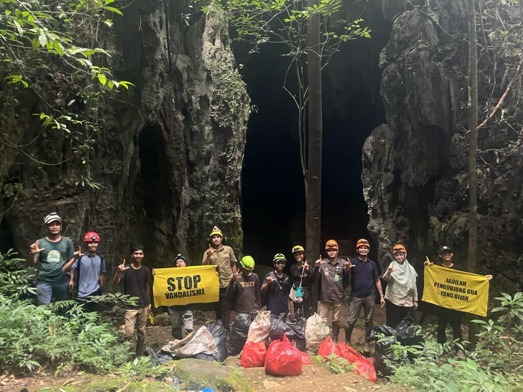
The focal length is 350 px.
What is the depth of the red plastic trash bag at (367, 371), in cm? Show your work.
Edges: (368, 359), (368, 380)
Real size ≈ 30.2 cm
Size in pixels = 380 − 359 = 21 px
Distance = focal length × real size / size in pixels = 350 × 30.2 / 21 = 503.3 cm
